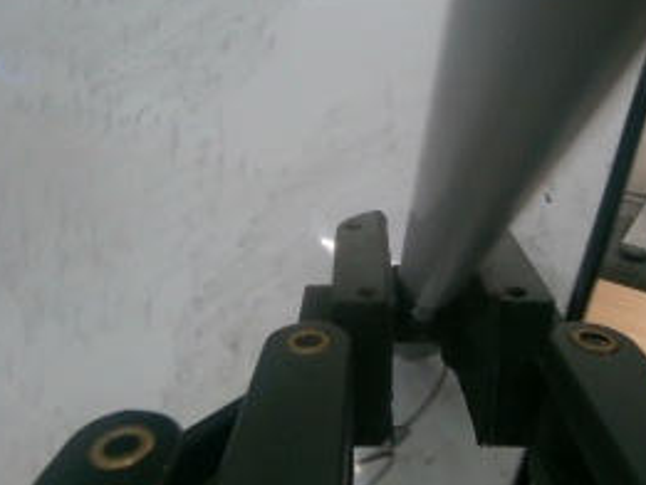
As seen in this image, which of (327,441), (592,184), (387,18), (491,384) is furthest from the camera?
(387,18)

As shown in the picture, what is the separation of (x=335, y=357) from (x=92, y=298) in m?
0.135

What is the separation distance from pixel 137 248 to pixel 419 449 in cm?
10.9

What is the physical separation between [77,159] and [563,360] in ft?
0.625

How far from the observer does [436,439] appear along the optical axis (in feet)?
0.371

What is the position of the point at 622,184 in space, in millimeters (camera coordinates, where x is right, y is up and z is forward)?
(64, 12, 109)

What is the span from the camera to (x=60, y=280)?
19.2 centimetres

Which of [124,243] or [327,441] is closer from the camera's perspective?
[327,441]

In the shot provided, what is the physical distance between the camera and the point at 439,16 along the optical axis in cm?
14.2

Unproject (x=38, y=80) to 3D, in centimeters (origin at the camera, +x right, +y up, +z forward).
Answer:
(-12.1, 6.9, 23.7)

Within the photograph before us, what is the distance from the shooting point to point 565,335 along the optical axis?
0.070m

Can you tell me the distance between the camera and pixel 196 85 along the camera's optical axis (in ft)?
0.604

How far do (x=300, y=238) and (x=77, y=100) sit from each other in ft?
0.421

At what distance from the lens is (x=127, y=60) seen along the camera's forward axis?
0.684ft

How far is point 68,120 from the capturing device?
0.218 metres

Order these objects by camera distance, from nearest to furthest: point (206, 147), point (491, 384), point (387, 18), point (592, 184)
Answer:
point (491, 384), point (592, 184), point (387, 18), point (206, 147)

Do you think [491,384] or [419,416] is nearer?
[491,384]

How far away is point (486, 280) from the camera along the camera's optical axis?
78 mm

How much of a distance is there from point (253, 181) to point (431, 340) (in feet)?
0.274

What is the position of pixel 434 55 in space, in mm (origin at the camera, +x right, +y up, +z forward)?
(30, 50, 139)

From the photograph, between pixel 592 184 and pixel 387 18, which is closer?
pixel 592 184

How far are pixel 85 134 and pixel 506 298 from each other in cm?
18.3

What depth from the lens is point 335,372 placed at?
0.066m
